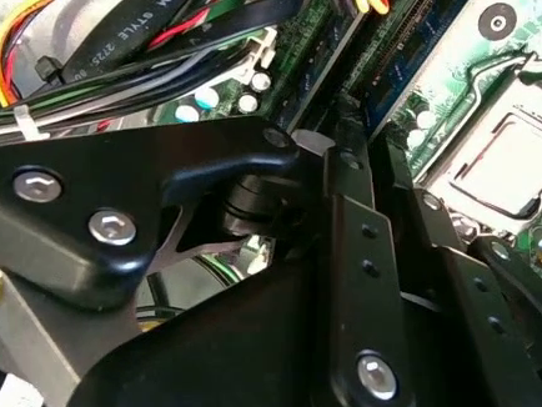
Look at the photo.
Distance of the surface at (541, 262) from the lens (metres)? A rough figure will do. 0.20 m
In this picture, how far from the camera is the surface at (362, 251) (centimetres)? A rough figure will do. 9 cm
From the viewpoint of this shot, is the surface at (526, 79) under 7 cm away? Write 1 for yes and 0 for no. 0
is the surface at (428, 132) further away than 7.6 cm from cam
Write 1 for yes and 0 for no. 1
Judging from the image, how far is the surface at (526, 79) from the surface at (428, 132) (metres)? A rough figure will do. 0.04 m
